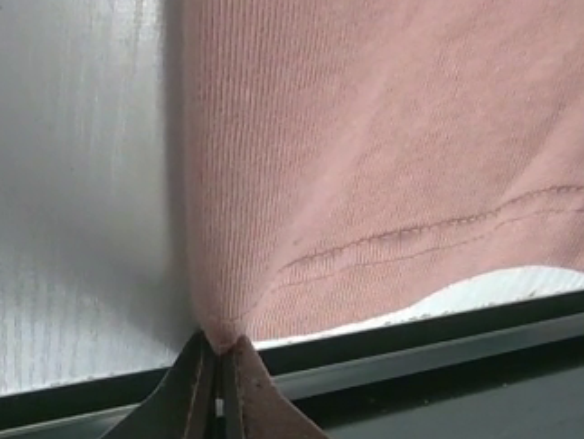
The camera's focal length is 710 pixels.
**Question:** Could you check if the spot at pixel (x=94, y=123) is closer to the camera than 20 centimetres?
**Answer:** Yes

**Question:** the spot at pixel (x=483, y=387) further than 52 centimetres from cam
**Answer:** No

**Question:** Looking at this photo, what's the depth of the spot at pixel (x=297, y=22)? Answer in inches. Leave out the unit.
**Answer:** 4.1

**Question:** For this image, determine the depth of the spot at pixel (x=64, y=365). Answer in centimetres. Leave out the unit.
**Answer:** 12.7

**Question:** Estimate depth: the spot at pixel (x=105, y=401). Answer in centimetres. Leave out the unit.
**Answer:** 13.9

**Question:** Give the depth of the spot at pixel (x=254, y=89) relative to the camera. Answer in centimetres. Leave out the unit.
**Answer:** 10.7

